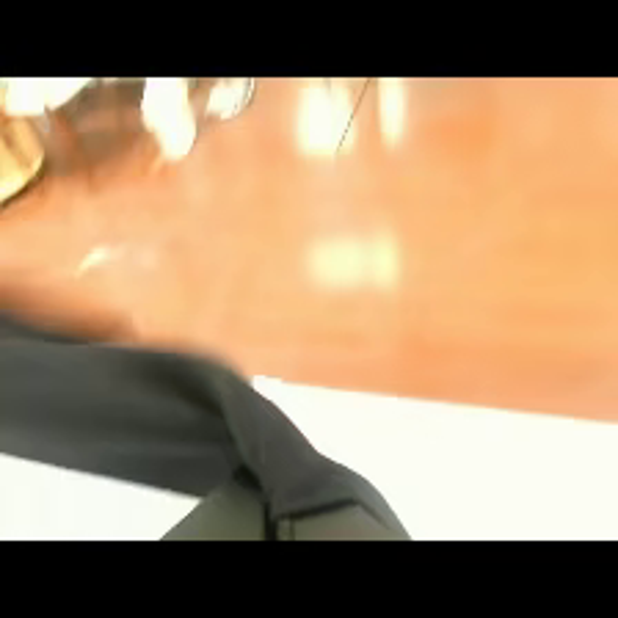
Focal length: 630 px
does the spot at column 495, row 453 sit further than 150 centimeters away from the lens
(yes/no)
No.

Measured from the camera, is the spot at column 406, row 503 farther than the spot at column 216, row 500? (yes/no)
Yes.

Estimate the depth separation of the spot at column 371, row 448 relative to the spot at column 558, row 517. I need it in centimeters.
Approximately 10.9 centimeters.

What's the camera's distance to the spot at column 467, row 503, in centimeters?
Approximately 70.3 centimeters.

